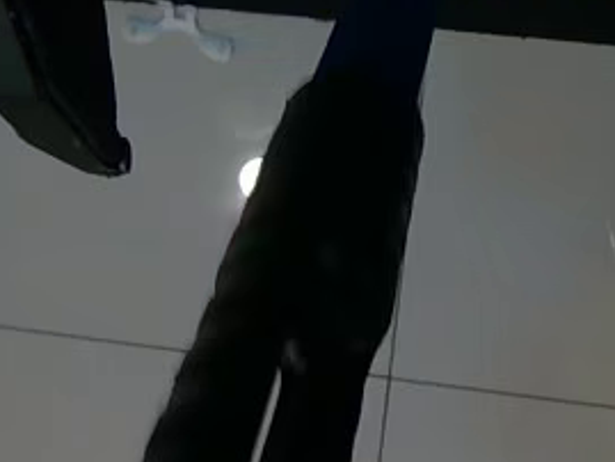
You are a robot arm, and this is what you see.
<question>Estimate the distance between the camera and the surface at (x=433, y=378). Give it in cm.</question>
<answer>The z-distance from the camera to the surface at (x=433, y=378) is 98.4 cm.</answer>
<question>In this picture, how far from the camera is the surface at (x=510, y=328) (cm)?</question>
<answer>From the lens, the surface at (x=510, y=328) is about 93.5 cm away.</answer>
<question>the depth at the surface at (x=577, y=435) (cm)?</question>
<answer>Seen from the camera, the surface at (x=577, y=435) lies at a depth of 100.1 cm.</answer>
<question>What distance separates the surface at (x=490, y=264) from the camera (cm)?</question>
<answer>Relative to the camera, the surface at (x=490, y=264) sits at a depth of 89.8 cm.</answer>
<question>So how far away from us is the surface at (x=440, y=410) in this picture (cm)?</question>
<answer>Looking through the camera, the surface at (x=440, y=410) is about 100.8 cm away.</answer>
<question>Looking at this photo, what's the depth of the surface at (x=549, y=341) (cm)?</question>
<answer>The depth of the surface at (x=549, y=341) is 93.9 cm.</answer>
<question>Where along the depth axis is the surface at (x=520, y=369), counting from the camera (cm)?</question>
<answer>The distance from the camera to the surface at (x=520, y=369) is 96.2 cm.</answer>
<question>How far would I have to move to get from the surface at (x=433, y=378) to the surface at (x=577, y=435) in a straight line (cm)?</question>
<answer>As the crow flies, the surface at (x=433, y=378) to the surface at (x=577, y=435) is 17.7 cm.</answer>
